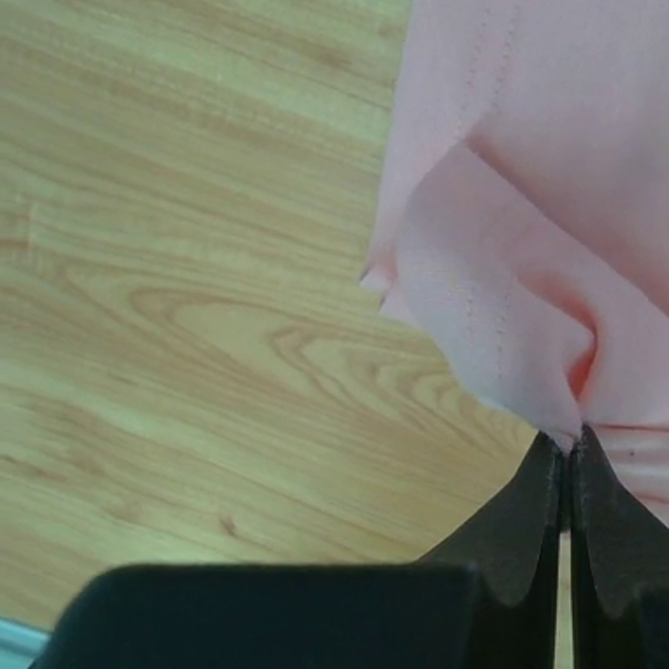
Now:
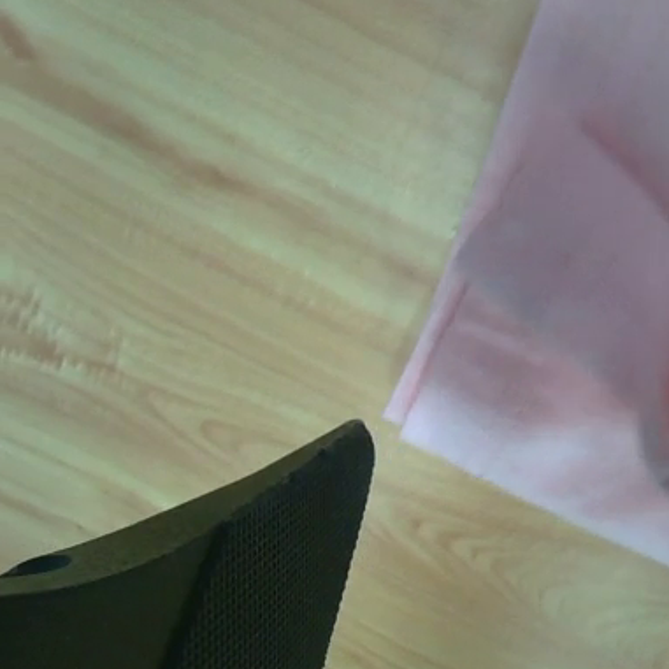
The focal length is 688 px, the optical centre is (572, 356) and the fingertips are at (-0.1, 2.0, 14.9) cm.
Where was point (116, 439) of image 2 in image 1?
[38, 336]
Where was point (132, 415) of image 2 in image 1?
[51, 299]
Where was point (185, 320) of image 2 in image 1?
[98, 166]
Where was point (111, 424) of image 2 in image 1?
[30, 316]
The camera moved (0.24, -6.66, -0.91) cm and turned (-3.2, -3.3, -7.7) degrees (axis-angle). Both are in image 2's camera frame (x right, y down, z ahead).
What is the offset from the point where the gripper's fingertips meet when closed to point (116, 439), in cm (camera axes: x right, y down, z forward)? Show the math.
In image 1: (38, 336)
Lens distortion: small
With the camera's turn undone = (38, 336) rotated by (3.2, 3.3, 7.7) degrees = (105, 233)
Parallax in y = 233 - 439 = -206 px
Pixels from centre = 233 - 356 = -123 px
Depth = (focal length * move down - pixels from centre * move ahead) / parallax = (688 * (-6.66) - (-123) * (-0.91)) / (-206) = (-4582.08 - 111.93) / (-206) = -4694.01 / (-206) = 22.8 cm
Right of the camera: about -15.3 cm
Down from the camera: about 2.8 cm
Offset = (right, down, depth) - fingertips = (-15.3, 2.8, 22.8) - (-0.1, 2.0, 14.9) = (-15.2, 0.8, 7.9) cm
Between the fingers? no
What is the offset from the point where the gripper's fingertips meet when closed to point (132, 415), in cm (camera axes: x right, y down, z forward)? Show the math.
In image 1: (51, 299)
Lens distortion: small
With the camera's turn undone = (51, 299) rotated by (3.2, 3.3, 7.7) degrees = (121, 199)
Parallax in y = 199 - 415 = -216 px
Pixels from centre = 199 - 356 = -157 px
Depth = (focal length * move down - pixels from centre * move ahead) / parallax = (688 * (-6.66) - (-157) * (-0.91)) / (-216) = (-4582.08 - 142.87) / (-216) = -4724.95 / (-216) = 21.9 cm
Right of the camera: about -14.2 cm
Down from the camera: about 1.9 cm
Offset = (right, down, depth) - fingertips = (-14.2, 1.9, 21.9) - (-0.1, 2.0, 14.9) = (-14.1, -0.1, 7.0) cm
Between the fingers? no
